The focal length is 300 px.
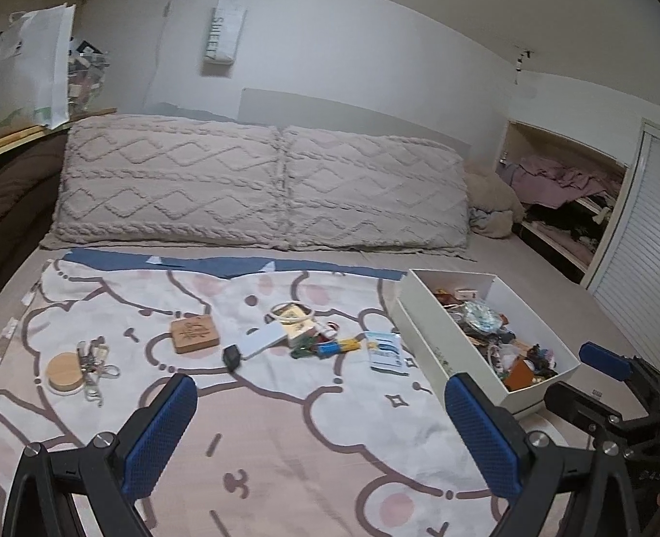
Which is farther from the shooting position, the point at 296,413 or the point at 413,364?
the point at 413,364

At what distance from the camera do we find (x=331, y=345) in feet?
1.544

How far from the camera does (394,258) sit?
870 millimetres

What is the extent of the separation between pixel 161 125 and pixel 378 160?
663 mm

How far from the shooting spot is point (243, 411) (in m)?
0.344

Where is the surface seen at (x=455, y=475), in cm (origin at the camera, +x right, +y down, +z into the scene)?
(17.1, 26.9, 29.7)

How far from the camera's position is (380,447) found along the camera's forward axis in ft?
1.084

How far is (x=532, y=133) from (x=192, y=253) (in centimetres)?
181.5

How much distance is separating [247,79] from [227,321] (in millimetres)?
1032

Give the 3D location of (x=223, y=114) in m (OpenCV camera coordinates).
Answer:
(-0.434, -0.653, 1.069)

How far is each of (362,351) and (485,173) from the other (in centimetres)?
125.3

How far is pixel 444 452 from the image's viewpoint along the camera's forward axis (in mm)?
332

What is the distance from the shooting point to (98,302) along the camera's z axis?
0.419 metres

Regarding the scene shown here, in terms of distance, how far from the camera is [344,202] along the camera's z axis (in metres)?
0.859

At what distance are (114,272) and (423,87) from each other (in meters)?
1.430

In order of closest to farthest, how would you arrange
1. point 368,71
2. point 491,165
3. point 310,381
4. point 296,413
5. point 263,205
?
1. point 296,413
2. point 310,381
3. point 263,205
4. point 368,71
5. point 491,165

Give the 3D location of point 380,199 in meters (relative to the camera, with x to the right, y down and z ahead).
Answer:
(0.156, -0.213, 0.892)

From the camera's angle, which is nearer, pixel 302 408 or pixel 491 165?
pixel 302 408

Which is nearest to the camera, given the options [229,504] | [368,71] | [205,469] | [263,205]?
[229,504]

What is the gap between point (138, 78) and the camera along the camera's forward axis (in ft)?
2.826

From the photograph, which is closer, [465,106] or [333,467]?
[333,467]

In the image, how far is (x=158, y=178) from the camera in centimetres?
64.4

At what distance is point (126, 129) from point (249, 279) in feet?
1.863
